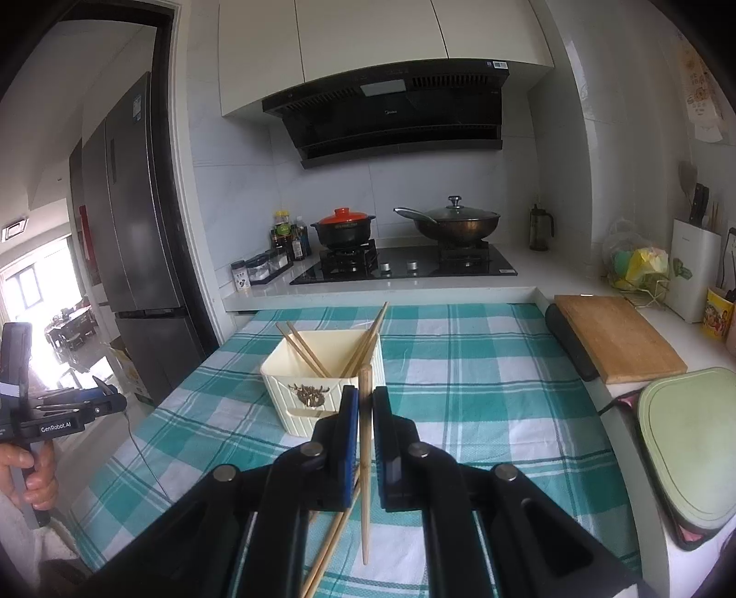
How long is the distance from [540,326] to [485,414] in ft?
1.10

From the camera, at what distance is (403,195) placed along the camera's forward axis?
1199 mm

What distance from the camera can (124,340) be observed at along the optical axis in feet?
4.18

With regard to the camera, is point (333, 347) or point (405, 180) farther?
point (405, 180)

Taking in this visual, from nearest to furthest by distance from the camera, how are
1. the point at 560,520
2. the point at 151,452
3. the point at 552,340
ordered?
the point at 560,520, the point at 151,452, the point at 552,340

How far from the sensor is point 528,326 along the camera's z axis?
23.84 inches

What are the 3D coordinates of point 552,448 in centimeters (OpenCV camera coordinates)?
(27.0, 18.6, 30.6)

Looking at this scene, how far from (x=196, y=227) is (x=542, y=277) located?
44.23 inches

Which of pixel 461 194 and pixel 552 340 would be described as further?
pixel 461 194

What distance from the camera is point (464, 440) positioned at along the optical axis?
36.4 centimetres

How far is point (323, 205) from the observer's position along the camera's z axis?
130.3cm

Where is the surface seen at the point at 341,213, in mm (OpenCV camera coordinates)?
(-84, -396, 1016)

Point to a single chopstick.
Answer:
[366, 460]

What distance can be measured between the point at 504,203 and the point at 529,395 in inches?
39.51

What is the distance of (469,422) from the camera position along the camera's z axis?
393 mm

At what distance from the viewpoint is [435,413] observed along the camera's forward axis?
1.403 ft

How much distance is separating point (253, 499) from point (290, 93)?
3.704 feet

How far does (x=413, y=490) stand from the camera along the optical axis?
0.229 feet
